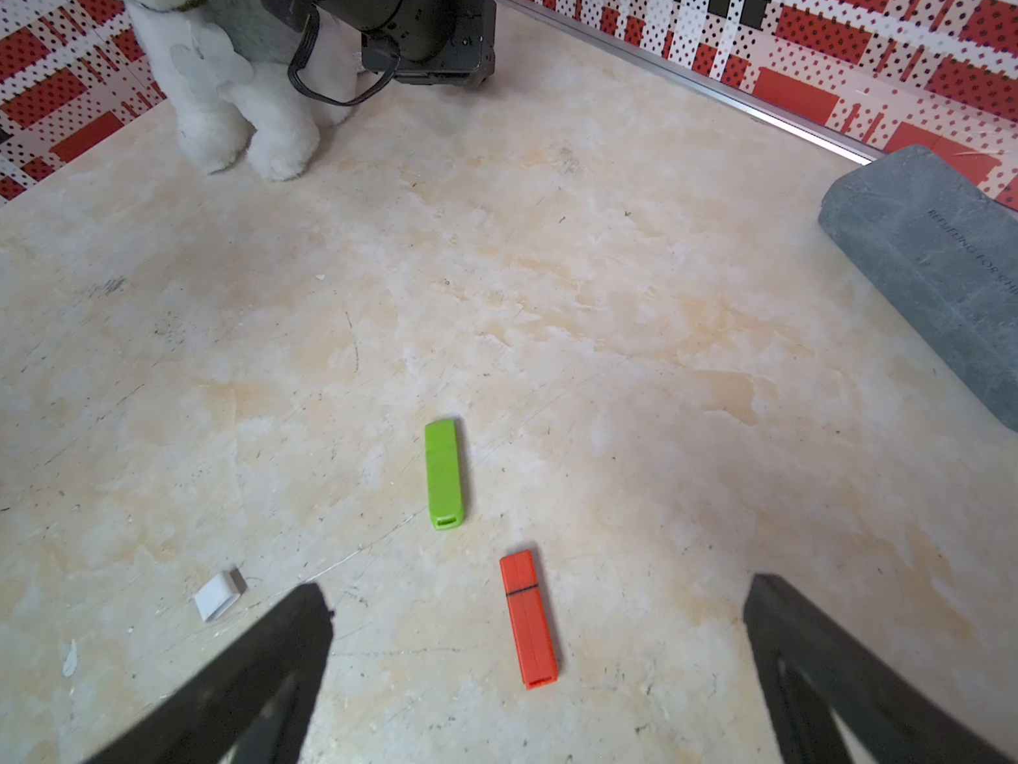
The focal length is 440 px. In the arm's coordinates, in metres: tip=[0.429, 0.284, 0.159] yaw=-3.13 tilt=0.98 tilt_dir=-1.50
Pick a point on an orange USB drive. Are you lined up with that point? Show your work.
Orange USB drive: pixel (536, 654)
Spot straight below the gripper: (562, 627)
Offset right in the picture ≈ -0.013 m
Offset up in the picture ≈ -0.011 m
Picture right, in the arm's axes = (cos(yaw), sin(yaw)) = (cos(-3.13), sin(-3.13)) = (-1.000, -0.012)
Picture up, in the arm's axes = (-sin(yaw), cos(yaw)) = (0.012, -1.000)
Move = offset right × picture right + offset up × picture up = -0.013 × (-1.000, -0.012) + (-0.011) × (0.012, -1.000) = (0.013, 0.011) m
Target = tip + move = (0.429, 0.284) + (0.013, 0.011) = (0.442, 0.295) m
Length of the move = √(0.013² + 0.011²) = 0.017 m
Lined up (within 0.02 m)? 0.017 < 0.02, so yes
